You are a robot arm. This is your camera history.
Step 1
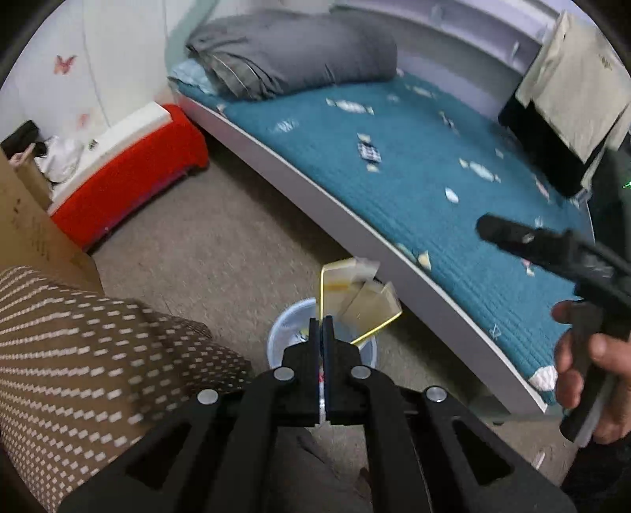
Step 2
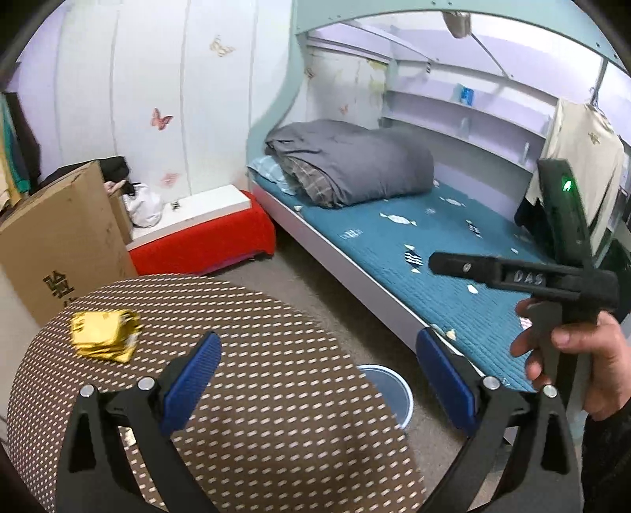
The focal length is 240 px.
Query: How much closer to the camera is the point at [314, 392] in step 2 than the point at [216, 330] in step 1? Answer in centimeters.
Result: 56.0
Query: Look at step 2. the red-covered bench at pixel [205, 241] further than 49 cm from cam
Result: yes
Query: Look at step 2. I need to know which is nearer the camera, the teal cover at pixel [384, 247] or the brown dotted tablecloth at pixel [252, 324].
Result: brown dotted tablecloth
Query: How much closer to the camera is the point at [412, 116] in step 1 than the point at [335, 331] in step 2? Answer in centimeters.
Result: 33.2
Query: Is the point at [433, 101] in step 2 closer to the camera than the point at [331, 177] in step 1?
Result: no
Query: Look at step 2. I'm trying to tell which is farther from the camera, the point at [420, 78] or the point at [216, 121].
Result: point at [420, 78]
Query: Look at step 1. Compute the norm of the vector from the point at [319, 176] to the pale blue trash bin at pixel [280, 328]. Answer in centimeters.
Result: 36.7
